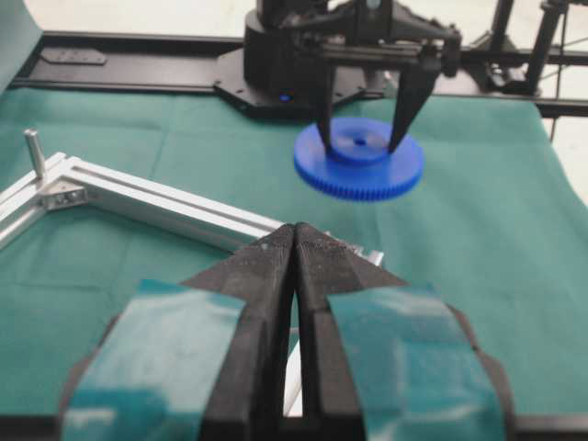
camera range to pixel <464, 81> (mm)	789
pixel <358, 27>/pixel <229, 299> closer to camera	pixel <229, 299>
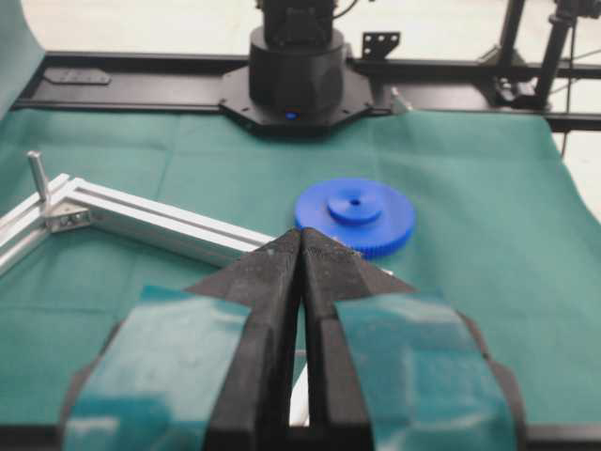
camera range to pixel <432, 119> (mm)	735
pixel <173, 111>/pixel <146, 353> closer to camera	pixel <146, 353>
